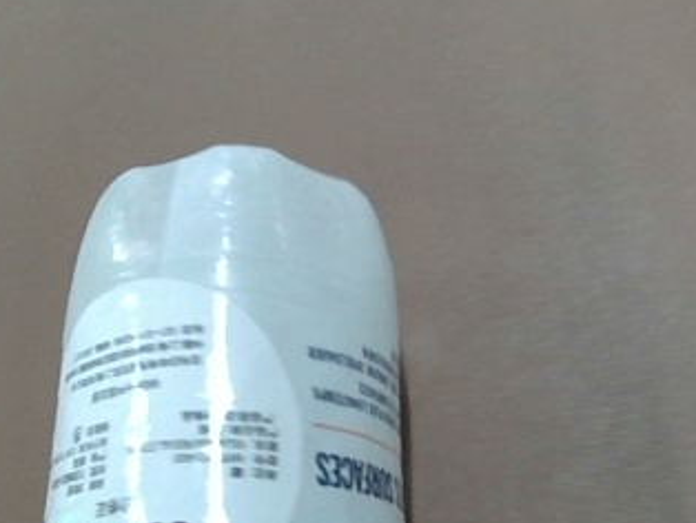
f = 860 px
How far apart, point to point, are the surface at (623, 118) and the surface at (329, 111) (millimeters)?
approx. 85 millimetres
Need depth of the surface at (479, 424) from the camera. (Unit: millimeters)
approx. 207 millimetres
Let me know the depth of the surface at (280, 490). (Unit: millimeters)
approx. 151 millimetres
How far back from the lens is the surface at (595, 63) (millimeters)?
approx. 247 millimetres
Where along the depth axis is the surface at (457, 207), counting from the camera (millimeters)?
approx. 237 millimetres
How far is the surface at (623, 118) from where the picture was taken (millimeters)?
approx. 237 millimetres
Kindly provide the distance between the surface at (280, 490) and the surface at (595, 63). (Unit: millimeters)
approx. 160 millimetres
